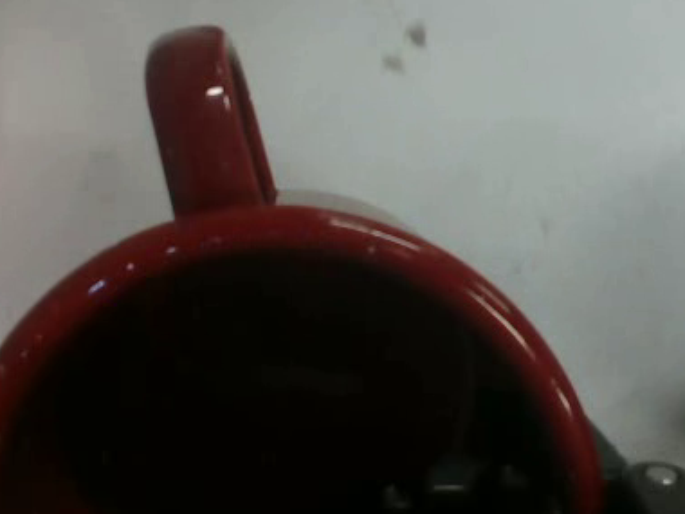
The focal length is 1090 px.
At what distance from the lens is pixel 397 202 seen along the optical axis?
0.315 m

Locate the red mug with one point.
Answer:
(278, 431)

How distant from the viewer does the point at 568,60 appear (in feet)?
1.051

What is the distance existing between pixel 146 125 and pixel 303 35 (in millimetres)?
55

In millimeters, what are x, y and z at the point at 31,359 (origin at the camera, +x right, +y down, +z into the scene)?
(-40, 13, 143)

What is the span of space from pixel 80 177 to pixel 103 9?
0.055 metres

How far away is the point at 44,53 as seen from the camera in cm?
33.8

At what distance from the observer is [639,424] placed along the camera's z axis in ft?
0.962

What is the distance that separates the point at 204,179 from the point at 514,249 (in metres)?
0.165

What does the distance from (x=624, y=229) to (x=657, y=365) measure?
39 millimetres

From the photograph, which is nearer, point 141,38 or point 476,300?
point 476,300

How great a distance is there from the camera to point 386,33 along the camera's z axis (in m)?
0.328

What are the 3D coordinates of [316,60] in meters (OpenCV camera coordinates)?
(-0.008, -0.059, 0.329)

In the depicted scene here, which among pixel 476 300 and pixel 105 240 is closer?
pixel 476 300

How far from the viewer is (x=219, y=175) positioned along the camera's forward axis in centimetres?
15.8

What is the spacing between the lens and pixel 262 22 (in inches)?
13.12

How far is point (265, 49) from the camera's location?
331mm
